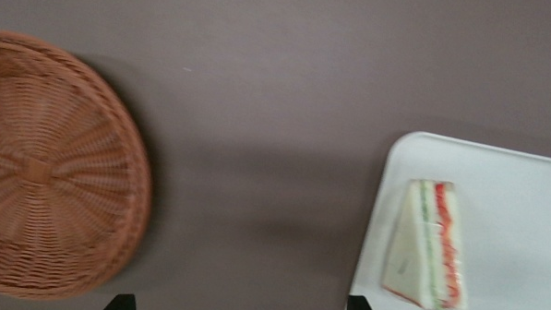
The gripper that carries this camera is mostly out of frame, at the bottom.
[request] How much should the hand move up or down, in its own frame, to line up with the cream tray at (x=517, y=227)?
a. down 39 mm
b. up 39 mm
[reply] a
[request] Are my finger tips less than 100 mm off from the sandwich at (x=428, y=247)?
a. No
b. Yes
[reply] a
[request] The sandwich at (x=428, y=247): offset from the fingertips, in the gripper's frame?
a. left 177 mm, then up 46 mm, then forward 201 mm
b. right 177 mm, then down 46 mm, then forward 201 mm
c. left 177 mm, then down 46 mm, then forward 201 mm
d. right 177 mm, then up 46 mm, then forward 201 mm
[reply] b
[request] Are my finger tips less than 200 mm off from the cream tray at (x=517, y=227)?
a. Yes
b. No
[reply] b
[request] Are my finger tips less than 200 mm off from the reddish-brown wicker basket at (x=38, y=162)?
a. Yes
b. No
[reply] b
